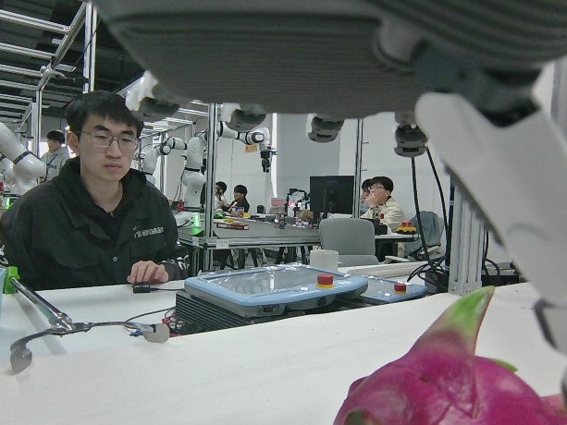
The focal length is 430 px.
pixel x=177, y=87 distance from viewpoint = 9.3 cm
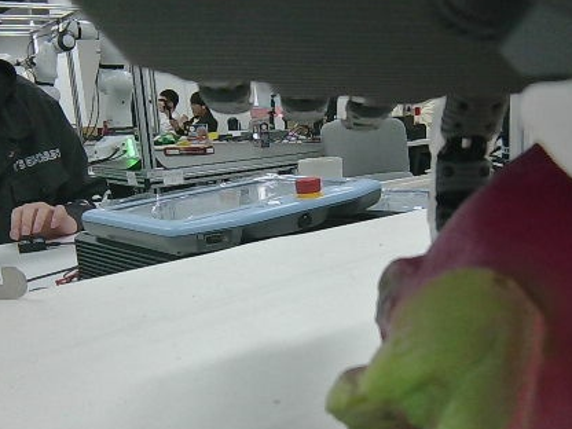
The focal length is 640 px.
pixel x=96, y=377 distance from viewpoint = 29.2 cm
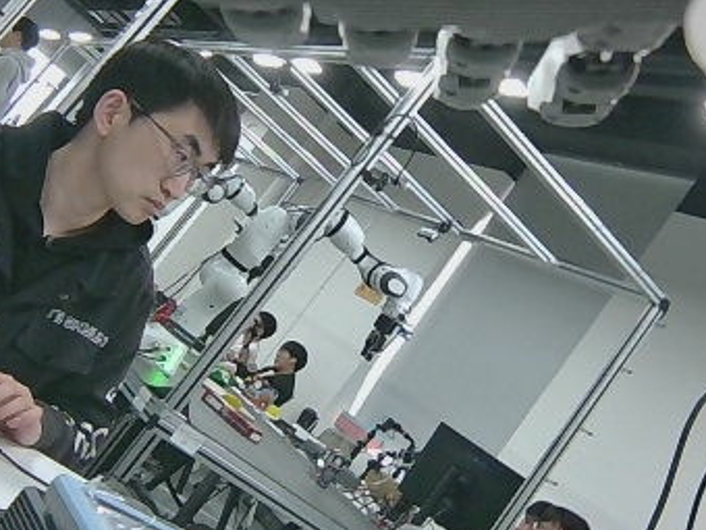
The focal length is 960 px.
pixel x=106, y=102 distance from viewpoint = 122.0 cm
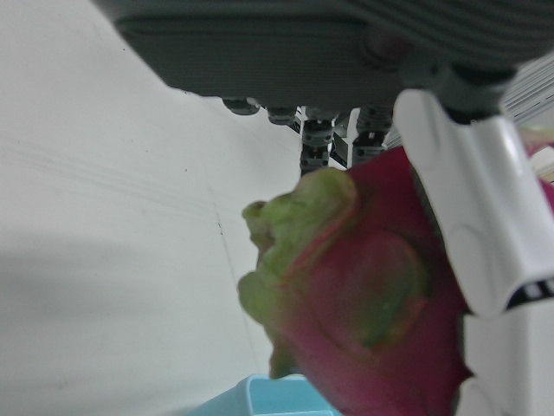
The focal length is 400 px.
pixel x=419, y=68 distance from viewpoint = 7.4 cm
